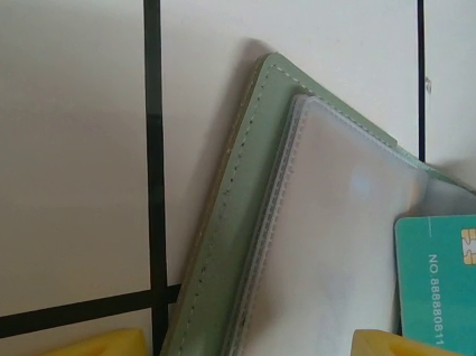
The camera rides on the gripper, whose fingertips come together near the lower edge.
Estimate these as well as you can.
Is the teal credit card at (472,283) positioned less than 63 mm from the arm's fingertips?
No

